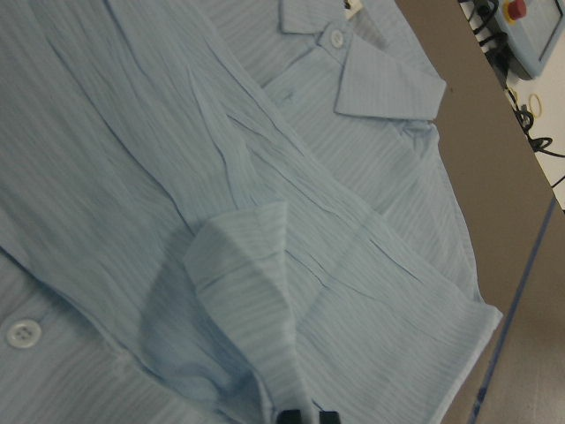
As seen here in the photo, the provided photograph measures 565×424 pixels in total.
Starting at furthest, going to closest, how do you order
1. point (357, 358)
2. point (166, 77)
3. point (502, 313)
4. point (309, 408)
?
point (502, 313) > point (357, 358) > point (166, 77) > point (309, 408)

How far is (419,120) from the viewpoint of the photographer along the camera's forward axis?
33.3 centimetres

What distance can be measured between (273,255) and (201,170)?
62 mm

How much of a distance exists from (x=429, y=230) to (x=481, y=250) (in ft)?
0.281

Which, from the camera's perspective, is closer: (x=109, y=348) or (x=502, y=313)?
(x=109, y=348)

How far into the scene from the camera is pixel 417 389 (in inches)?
12.02

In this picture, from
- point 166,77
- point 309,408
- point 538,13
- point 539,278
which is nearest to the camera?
point 309,408

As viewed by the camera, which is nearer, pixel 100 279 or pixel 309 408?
pixel 309 408

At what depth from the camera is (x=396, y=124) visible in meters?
0.323

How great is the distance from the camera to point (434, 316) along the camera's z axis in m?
0.329

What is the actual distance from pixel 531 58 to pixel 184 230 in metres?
0.678

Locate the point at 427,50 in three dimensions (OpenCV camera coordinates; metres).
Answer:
(0.127, -0.144, 0.361)

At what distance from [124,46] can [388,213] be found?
20.9 centimetres

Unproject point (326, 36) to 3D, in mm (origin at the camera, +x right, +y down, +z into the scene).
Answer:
(30, -123, 285)

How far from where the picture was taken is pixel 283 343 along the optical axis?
17.8cm

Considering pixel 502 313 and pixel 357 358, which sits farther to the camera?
pixel 502 313

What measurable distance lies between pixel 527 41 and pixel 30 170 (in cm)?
72.7

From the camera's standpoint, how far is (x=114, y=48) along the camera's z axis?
0.201 m

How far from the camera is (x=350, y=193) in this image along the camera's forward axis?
0.949 feet

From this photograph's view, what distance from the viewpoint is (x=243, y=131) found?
0.242 m

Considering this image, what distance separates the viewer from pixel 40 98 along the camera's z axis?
0.180m

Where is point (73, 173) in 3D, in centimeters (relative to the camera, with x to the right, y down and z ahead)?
(-9.4, -1.8, 18.5)

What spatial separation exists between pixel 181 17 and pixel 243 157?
0.271 feet
